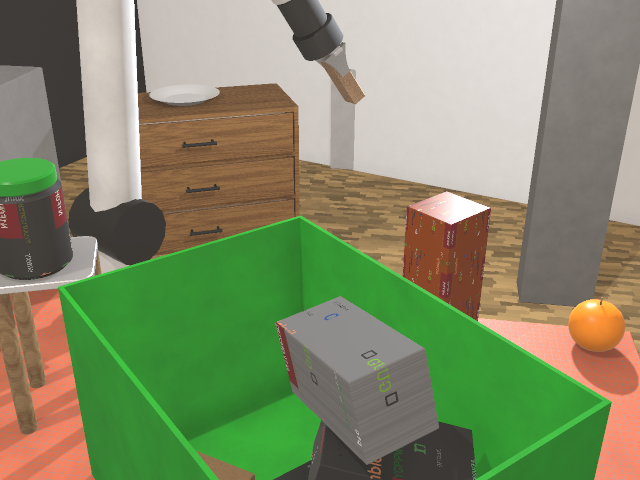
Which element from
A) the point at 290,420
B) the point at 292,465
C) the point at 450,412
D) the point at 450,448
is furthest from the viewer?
the point at 290,420

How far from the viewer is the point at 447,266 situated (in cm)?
84.7

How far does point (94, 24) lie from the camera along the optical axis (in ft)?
2.739

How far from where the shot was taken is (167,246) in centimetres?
242.0

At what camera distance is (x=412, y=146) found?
376.1 centimetres

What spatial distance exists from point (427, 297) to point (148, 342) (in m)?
0.280

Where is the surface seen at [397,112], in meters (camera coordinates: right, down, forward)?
(0.396, -0.651, 3.727)

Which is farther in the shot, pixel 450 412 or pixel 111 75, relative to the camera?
pixel 111 75

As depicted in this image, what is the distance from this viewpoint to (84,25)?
0.840m

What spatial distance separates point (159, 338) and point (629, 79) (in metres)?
2.073

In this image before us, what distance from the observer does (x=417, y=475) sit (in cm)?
55.0

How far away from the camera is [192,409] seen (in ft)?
2.573

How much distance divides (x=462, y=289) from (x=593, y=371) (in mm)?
193

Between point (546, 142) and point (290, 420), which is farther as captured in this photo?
point (546, 142)

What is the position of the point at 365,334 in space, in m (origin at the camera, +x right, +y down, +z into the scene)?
(0.034, 0.070, 0.544)

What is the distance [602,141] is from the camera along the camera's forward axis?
7.995 feet

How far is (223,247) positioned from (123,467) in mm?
227
